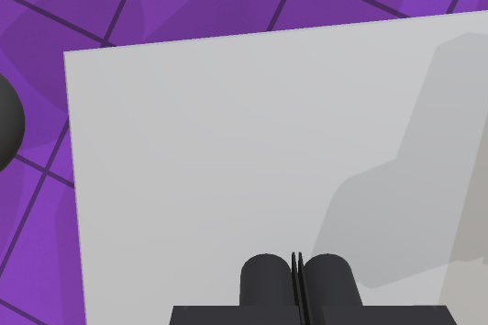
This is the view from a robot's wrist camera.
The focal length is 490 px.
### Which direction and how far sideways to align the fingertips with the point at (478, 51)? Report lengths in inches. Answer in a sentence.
The side-to-side move that centers the gripper on the point at (478, 51) is 1.8 in to the right.

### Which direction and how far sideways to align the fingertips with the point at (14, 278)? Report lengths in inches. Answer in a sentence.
The side-to-side move that centers the gripper on the point at (14, 278) is 3.8 in to the left.

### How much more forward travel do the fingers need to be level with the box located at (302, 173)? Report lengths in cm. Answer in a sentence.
The fingertips would draw level with the box located at (302, 173) after a forward move of 2.1 cm.

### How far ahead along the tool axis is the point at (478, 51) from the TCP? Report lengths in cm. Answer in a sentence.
Along the tool axis, the point at (478, 51) sits beyond the tool tip by 2.6 cm.

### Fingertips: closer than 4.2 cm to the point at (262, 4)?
No

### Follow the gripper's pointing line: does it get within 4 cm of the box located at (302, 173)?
Yes

